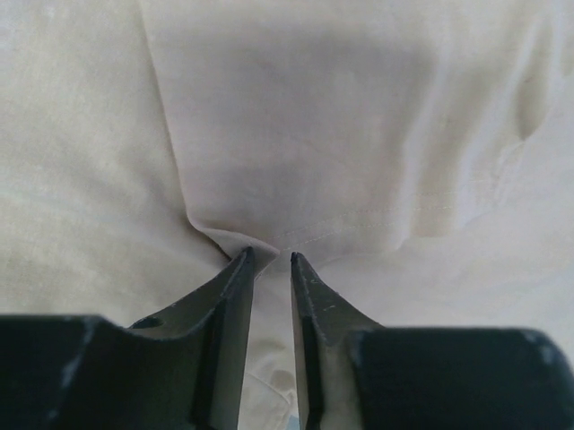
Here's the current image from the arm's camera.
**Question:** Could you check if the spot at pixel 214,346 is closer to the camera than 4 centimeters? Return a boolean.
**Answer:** False

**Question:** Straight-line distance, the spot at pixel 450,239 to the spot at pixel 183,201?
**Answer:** 15.1 centimeters

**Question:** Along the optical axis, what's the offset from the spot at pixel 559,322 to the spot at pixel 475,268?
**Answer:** -7.2 centimeters

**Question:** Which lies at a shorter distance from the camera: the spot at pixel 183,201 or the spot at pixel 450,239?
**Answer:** The spot at pixel 183,201

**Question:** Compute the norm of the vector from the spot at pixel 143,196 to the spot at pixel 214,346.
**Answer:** 6.9 centimeters

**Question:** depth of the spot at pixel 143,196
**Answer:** 13.2 centimeters

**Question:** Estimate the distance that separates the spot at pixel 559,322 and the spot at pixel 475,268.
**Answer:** 14.4 centimeters

